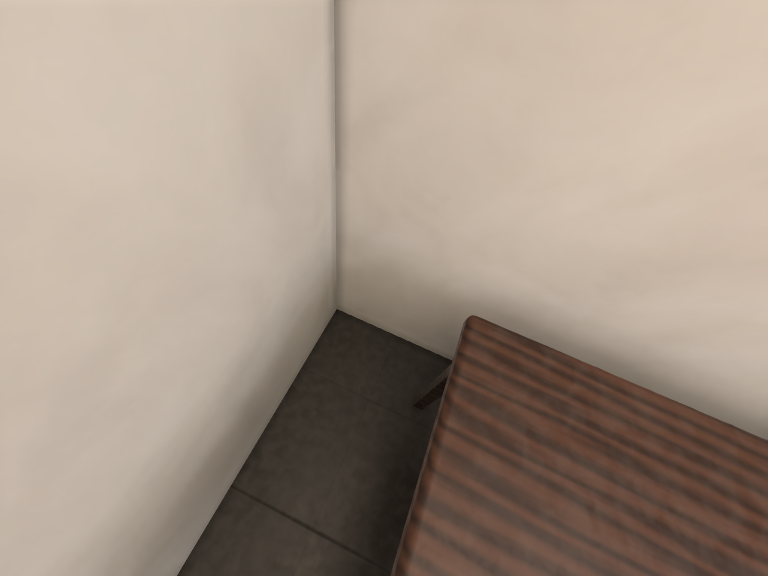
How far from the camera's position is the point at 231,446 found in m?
0.939

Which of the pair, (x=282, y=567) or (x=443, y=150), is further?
(x=282, y=567)

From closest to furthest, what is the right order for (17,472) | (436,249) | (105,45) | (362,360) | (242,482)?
(105,45), (17,472), (436,249), (242,482), (362,360)

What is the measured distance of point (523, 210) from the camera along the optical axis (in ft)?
2.293

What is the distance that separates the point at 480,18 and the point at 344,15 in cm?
25.3

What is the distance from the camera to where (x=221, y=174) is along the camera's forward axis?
0.449 metres

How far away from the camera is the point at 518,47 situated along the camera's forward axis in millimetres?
481

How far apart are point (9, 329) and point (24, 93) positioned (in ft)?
0.714

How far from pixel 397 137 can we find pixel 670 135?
1.657 ft

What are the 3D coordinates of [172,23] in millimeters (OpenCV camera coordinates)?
(-225, -281, 306)

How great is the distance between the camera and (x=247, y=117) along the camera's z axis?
1.480 feet

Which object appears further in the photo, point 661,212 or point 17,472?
point 661,212

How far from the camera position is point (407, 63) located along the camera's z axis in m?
0.560

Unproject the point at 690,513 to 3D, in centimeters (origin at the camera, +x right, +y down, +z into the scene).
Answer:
(60.3, 44.4, 56.6)

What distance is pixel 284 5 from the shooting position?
43.1 cm

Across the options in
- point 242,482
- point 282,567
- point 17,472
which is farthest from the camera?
point 242,482

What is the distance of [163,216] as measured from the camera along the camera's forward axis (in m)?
0.386

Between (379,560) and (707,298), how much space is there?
1.287 metres

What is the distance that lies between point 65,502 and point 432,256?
91.9 centimetres

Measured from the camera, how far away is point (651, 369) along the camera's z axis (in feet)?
3.114

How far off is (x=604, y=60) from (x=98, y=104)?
2.204 feet

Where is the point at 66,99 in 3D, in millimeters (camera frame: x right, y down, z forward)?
(-280, -166, 254)

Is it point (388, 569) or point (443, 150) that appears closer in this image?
point (443, 150)
